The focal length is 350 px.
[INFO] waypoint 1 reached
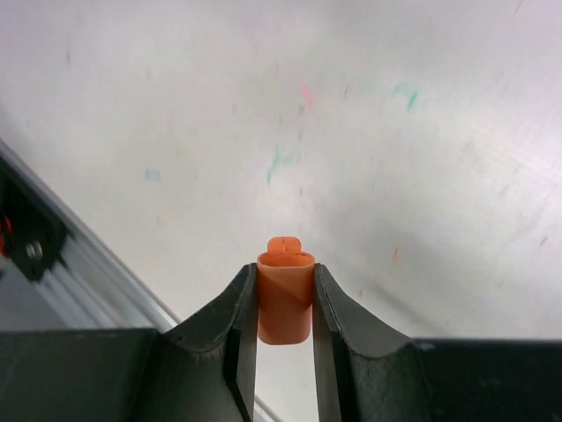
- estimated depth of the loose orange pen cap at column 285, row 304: 135 millimetres
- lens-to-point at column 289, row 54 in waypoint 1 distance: 226 millimetres
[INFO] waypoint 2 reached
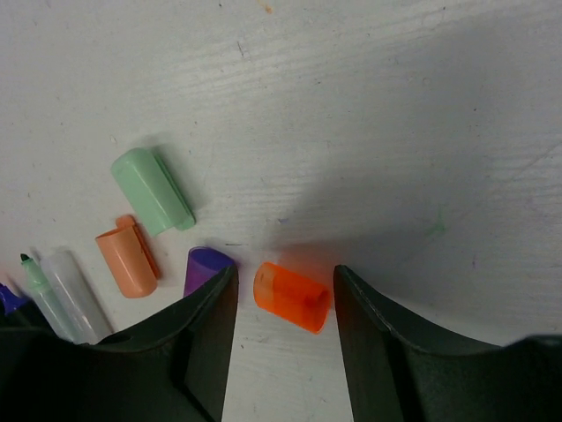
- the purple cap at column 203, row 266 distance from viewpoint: 166 millimetres
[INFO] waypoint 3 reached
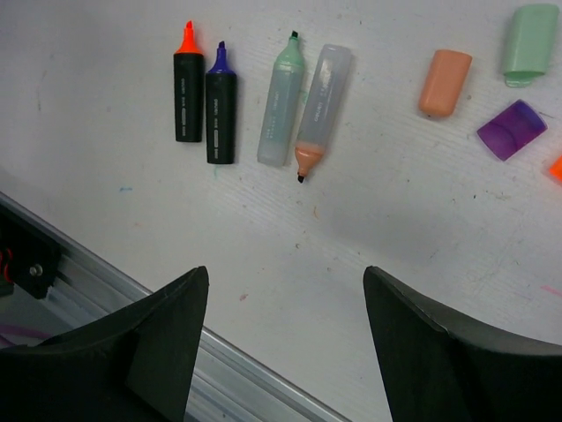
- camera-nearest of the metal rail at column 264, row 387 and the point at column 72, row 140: the metal rail at column 264, row 387
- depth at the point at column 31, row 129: 384 millimetres
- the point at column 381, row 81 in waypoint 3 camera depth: 253 millimetres
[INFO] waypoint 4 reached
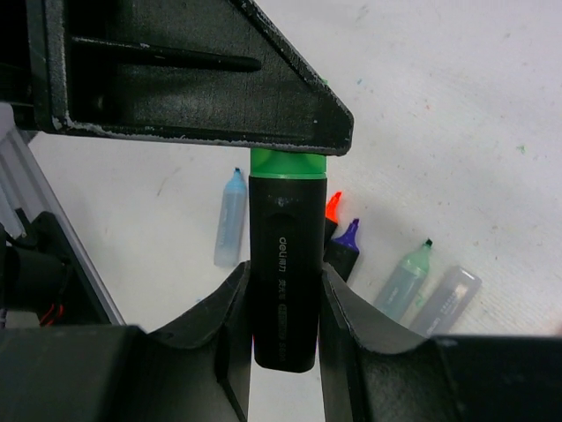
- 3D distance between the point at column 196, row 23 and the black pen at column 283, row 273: 79 millimetres
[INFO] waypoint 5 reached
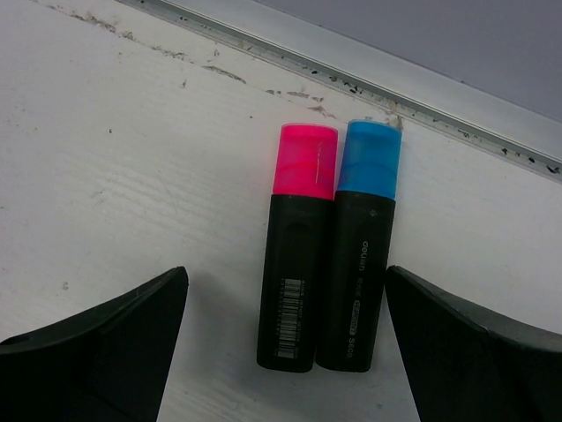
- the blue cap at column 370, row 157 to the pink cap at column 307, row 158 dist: 27 millimetres
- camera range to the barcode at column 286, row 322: 141 millimetres
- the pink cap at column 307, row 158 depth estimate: 149 millimetres
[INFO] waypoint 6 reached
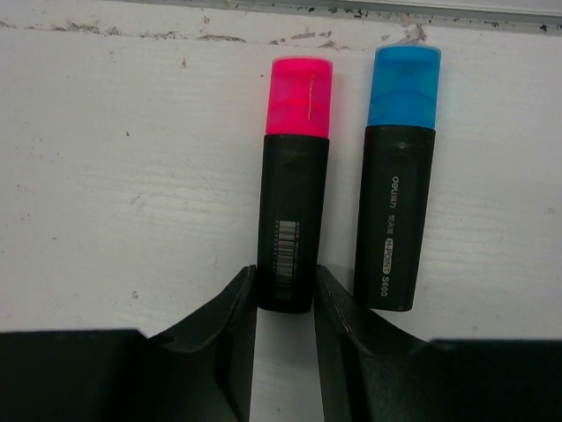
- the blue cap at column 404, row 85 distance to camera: 134 millimetres
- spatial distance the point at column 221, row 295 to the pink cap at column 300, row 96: 82 millimetres
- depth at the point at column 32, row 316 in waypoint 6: 173 millimetres
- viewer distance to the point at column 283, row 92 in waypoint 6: 140 millimetres
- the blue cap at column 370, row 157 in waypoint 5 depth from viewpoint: 149 millimetres
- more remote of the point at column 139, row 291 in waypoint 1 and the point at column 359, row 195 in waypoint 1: the point at column 139, row 291 in waypoint 1
